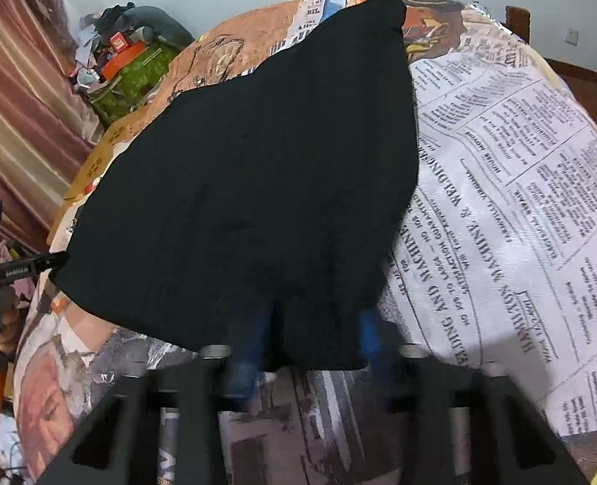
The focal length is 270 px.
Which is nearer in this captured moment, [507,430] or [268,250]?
[507,430]

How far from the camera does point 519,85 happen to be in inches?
4.24

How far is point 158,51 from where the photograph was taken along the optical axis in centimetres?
114.0

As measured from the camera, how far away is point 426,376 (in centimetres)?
6.2

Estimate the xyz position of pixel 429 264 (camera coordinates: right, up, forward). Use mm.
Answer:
(55, -9, 106)

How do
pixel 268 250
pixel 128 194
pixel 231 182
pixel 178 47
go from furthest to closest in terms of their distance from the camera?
1. pixel 178 47
2. pixel 128 194
3. pixel 231 182
4. pixel 268 250

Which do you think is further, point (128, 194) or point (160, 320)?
point (128, 194)

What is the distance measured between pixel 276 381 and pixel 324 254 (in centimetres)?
6.5

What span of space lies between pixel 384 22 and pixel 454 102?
4.73 inches

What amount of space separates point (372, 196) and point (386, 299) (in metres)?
0.04

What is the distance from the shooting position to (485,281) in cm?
9.1

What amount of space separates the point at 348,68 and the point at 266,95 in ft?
0.21

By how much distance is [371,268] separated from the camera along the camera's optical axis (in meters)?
0.11

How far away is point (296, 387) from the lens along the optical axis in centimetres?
11.4

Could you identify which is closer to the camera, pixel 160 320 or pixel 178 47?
pixel 160 320

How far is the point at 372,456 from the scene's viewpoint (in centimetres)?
8.4

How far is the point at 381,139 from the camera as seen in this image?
4.92 inches

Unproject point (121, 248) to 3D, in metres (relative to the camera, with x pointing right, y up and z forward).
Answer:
(-0.128, -0.005, 0.167)

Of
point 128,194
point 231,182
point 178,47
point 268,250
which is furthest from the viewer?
point 178,47

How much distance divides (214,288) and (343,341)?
0.217ft

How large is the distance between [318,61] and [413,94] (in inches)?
2.89

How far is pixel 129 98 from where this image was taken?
1.18 metres

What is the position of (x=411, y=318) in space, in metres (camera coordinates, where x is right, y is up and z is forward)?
(0.047, -0.032, 0.103)
